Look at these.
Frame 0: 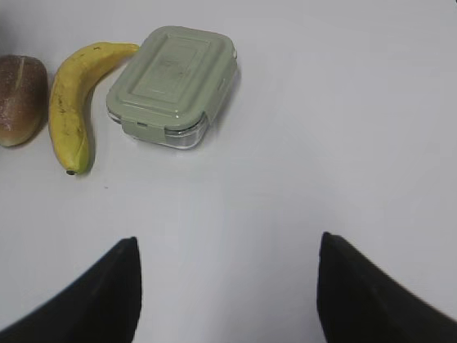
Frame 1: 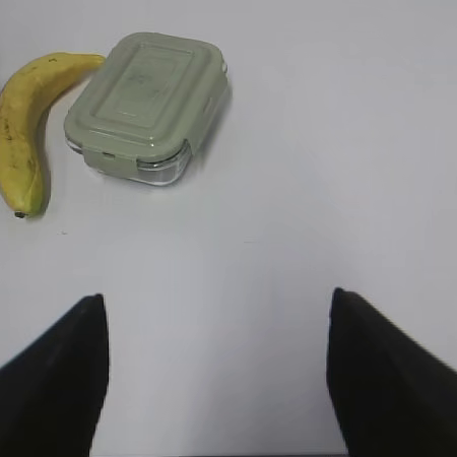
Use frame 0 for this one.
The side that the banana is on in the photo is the left.
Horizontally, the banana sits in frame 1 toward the left.
